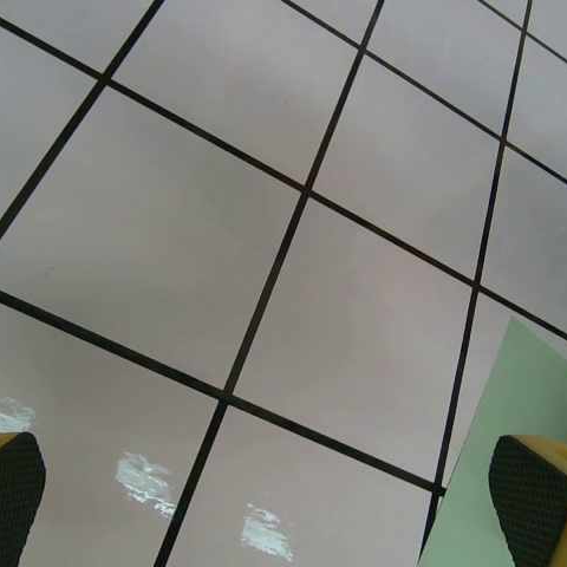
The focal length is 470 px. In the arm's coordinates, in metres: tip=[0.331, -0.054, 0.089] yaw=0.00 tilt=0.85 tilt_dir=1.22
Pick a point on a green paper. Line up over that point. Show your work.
Green paper: pixel (536, 395)
Going straight down, the gripper lands at: (182, 449)
Offset right in the image ~ 0.173 m
Offset up in the image ~ 0.024 m
Image right, in the arm's axes = (cos(yaw), sin(yaw)) = (cos(0.00), sin(0.00)) = (1.000, 0.000)
Image up, in the arm's axes = (-sin(yaw), cos(yaw)) = (0.000, 1.000)
Move = offset right * image right + offset up * image up = 0.173 * (1.000, 0.000) + 0.024 * (0.000, 1.000) = (0.173, 0.024) m
Goal = tip + move = (0.331, -0.054) + (0.173, 0.024) = (0.504, -0.030) m
Distance to move = sqrt(0.173**2 + 0.024**2) = 0.175 m
Lined up before moving (within 0.02 m)? 0.175 >= 0.02, so no
